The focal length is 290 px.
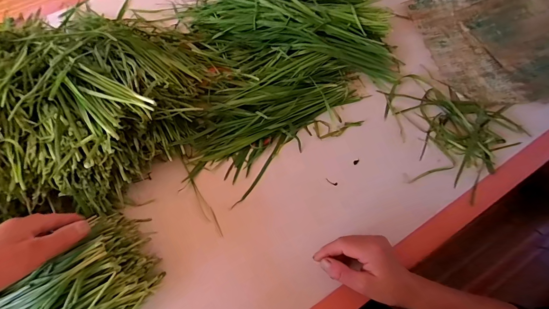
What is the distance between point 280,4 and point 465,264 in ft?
4.102

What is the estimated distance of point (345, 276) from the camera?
1.119ft

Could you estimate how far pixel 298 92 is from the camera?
1.557 feet

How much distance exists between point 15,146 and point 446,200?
58.8 centimetres

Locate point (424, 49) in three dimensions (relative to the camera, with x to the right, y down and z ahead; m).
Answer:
(0.275, -0.192, 0.540)

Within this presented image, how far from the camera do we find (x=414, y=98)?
503 millimetres

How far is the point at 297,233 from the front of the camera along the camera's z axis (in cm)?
40.7

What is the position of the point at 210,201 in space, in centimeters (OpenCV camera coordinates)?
(-9.4, 6.9, 43.1)

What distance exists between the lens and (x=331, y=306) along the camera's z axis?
0.365m

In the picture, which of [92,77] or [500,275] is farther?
[500,275]

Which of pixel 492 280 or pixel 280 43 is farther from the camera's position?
pixel 492 280

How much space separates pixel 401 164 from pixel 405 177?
2.1cm

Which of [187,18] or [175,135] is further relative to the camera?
[187,18]

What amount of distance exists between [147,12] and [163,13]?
3.4 cm

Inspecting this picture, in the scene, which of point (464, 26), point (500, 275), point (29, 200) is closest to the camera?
point (29, 200)

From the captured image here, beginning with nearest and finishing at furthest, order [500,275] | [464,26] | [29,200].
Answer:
[29,200], [464,26], [500,275]

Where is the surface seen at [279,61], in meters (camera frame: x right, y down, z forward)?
(0.008, -0.157, 0.496)

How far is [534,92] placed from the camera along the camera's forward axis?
0.513 metres

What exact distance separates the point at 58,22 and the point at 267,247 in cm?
61.4

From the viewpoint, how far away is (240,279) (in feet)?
1.305

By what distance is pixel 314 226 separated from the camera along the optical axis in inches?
16.14

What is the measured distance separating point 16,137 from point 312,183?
0.394 meters

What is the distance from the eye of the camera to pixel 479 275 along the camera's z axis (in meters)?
1.218
